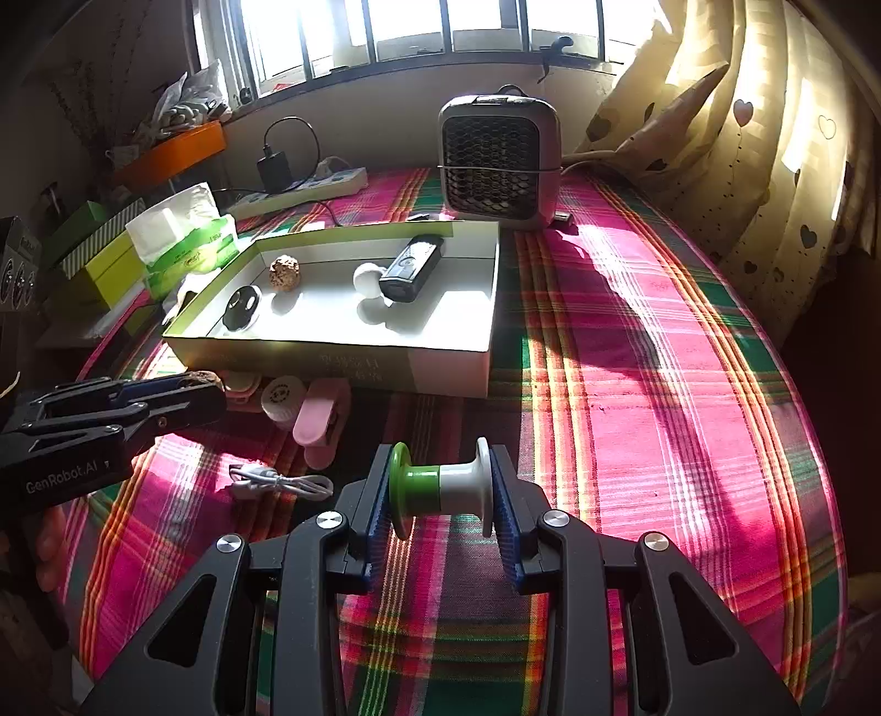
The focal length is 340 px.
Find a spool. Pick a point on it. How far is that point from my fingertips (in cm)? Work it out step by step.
Where the fingertips would meet: at (440, 463), depth ≈ 12.9 cm
Spool: at (420, 491), depth ≈ 9.8 cm
Forward = object depth - fingertip depth = 9.8 - 12.9 = -3.1 cm
Right of the fingertips ≈ -0.6 cm
Down from the fingertips ≈ 0.0 cm
Distance = √(forward² + right² + down²) = √((-3.1)² + (-0.6)² + 0.0²) = 3.2 cm
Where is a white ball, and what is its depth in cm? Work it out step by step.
Pixel: (365, 279)
Edge pixels: (365, 297), (370, 262)
Size in pixels = √((370 - 365)² + (297 - 262)²) = 35 px
Physical size ≈ 2.6 cm
Distance from the camera = focal length · physical size / size in pixels = 340 · 2.6 / 35 = 25.3 cm
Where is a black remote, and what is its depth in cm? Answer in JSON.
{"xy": [402, 282], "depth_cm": 22.3}
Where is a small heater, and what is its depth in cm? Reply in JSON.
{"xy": [500, 142], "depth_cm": 24.2}
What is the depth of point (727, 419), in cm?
14.4
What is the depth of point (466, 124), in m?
0.243
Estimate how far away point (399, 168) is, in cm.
53.3
